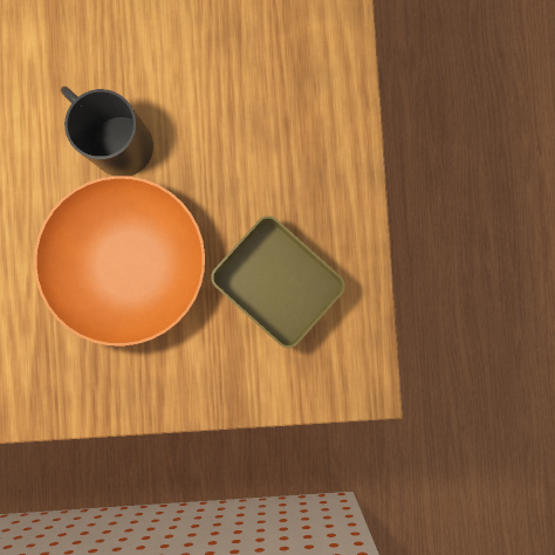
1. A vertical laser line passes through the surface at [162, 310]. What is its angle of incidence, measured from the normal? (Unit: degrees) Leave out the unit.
40
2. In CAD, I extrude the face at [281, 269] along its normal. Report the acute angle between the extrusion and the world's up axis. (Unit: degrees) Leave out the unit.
0
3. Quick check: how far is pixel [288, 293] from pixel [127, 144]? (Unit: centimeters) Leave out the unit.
25.2
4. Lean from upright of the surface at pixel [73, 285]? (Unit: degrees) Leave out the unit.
52
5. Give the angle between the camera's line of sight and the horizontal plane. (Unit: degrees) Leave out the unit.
88
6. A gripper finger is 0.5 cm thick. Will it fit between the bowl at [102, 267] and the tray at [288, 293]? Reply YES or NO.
YES
